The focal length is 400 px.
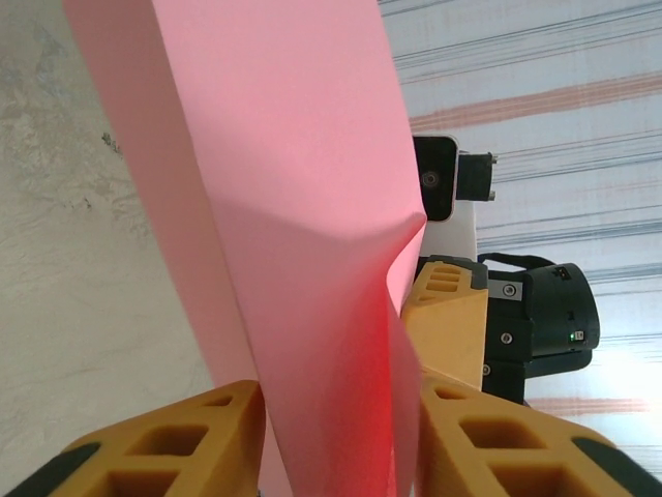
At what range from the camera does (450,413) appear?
0.233 ft

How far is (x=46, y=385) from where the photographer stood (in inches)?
11.49

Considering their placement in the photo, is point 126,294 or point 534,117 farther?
point 534,117

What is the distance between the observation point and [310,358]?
0.10 meters

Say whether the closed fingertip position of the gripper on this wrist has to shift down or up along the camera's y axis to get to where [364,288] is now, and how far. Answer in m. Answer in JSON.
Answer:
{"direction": "up", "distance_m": 0.022}

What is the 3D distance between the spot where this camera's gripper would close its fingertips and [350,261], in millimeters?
34

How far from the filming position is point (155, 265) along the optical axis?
1.411 ft

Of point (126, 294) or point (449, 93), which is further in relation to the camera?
point (449, 93)

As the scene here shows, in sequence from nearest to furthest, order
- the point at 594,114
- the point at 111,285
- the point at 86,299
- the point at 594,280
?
1. the point at 86,299
2. the point at 111,285
3. the point at 594,114
4. the point at 594,280

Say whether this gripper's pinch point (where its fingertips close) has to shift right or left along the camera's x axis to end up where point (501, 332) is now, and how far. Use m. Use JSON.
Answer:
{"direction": "right", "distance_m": 0.080}

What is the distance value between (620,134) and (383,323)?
28.01 inches

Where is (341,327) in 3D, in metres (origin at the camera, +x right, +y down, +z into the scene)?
(0.004, 0.021, 0.106)

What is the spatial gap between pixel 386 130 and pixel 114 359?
34.1 centimetres

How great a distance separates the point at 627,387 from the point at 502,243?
1.139ft

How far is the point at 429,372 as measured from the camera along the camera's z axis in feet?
0.39

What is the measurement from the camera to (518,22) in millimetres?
642

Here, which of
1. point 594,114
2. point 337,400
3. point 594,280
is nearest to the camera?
point 337,400

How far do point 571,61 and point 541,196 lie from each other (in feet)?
0.70

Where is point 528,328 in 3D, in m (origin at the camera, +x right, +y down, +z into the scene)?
(0.093, 0.038, 0.185)

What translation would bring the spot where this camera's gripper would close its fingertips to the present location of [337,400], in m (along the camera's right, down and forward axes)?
(0.002, 0.006, 0.011)

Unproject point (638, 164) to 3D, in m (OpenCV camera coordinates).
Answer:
(0.498, -0.130, 0.636)

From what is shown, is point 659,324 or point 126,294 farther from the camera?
point 659,324

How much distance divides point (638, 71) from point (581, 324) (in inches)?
23.29

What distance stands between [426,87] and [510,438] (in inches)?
27.56

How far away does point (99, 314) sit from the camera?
348 millimetres

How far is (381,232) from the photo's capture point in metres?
0.12

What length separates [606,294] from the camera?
68.5cm
